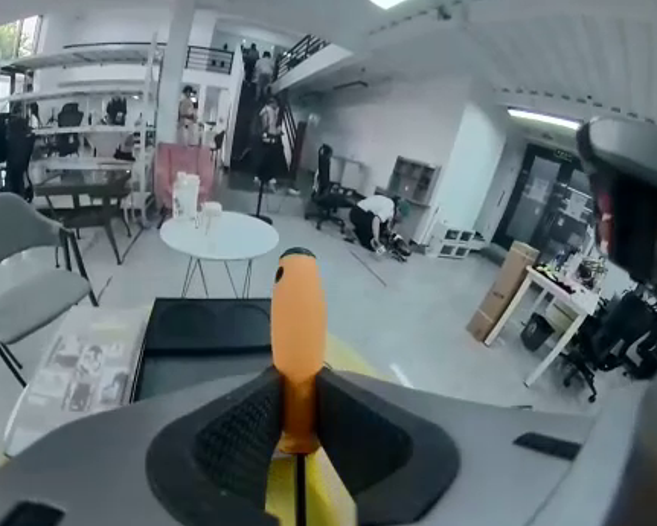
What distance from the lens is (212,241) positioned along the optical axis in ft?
2.582

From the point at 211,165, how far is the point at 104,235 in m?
1.447

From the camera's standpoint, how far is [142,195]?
2.048 m

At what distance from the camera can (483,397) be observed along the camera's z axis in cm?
133.6

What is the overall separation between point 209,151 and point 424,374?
10.368 feet

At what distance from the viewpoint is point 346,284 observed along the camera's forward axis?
7.248 feet

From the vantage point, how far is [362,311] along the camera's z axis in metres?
1.879

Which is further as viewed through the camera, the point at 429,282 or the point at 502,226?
the point at 502,226

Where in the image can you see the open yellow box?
(328, 505)

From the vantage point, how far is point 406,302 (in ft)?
7.165

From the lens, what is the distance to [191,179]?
0.812 metres

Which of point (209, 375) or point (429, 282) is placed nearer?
point (209, 375)

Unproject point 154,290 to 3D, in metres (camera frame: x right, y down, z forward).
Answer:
(-1.203, 0.202, 1.333)

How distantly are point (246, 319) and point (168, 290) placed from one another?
1.441 metres

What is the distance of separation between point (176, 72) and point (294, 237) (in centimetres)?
254.7

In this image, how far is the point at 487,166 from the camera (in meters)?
3.617

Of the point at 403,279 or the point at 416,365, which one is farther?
the point at 403,279

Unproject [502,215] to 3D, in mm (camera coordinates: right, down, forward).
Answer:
(3937, -1025, 4622)

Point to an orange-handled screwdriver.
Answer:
(299, 319)
